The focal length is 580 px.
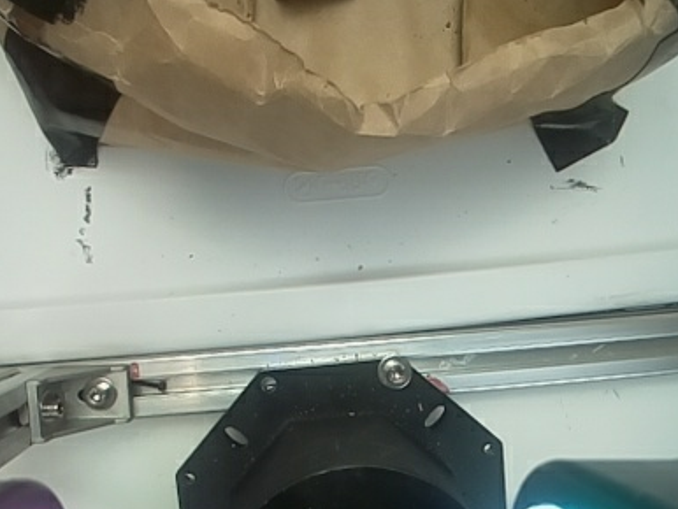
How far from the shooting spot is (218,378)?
0.26 metres

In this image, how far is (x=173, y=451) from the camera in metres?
0.27

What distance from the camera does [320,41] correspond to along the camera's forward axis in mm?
269

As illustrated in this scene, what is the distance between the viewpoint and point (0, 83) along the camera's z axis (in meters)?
0.26

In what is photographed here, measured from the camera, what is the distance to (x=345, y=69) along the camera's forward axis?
10.55 inches

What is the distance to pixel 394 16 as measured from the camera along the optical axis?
0.27 metres

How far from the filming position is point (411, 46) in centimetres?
27.2
